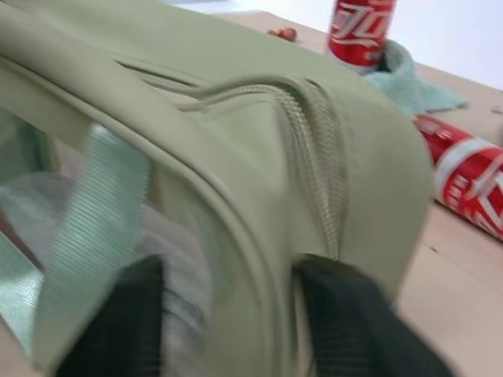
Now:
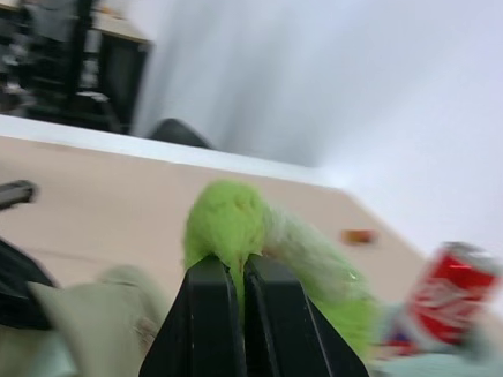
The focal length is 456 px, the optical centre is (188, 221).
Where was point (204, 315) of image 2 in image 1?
on the gripper
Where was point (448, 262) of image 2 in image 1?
out of view
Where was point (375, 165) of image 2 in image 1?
out of view
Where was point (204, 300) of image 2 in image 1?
on the gripper
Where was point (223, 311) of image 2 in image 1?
on the gripper
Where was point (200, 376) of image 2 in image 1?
on the gripper
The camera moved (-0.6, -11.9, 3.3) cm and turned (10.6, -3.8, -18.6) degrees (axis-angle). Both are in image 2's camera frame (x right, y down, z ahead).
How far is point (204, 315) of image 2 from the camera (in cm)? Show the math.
In image 1: it moves with the camera, so can't triangulate
Depth ~ 7.0 cm
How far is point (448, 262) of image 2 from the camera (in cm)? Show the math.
In image 1: out of view, so can't triangulate
Depth ~ 40.9 cm
